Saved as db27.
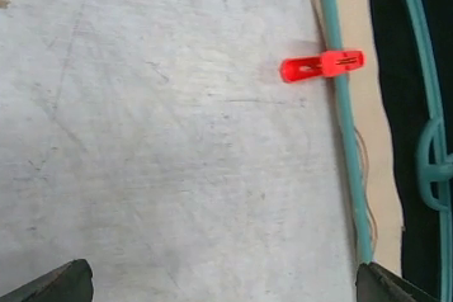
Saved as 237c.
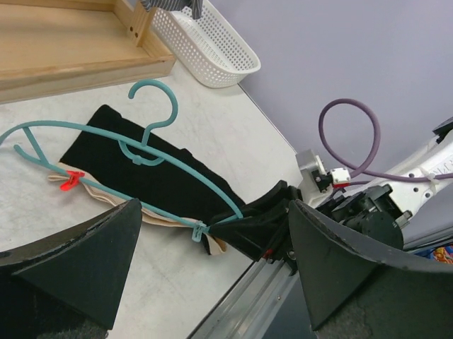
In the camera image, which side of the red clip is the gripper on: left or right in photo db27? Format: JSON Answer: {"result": "left"}
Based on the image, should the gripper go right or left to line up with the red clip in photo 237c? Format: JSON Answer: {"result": "left"}
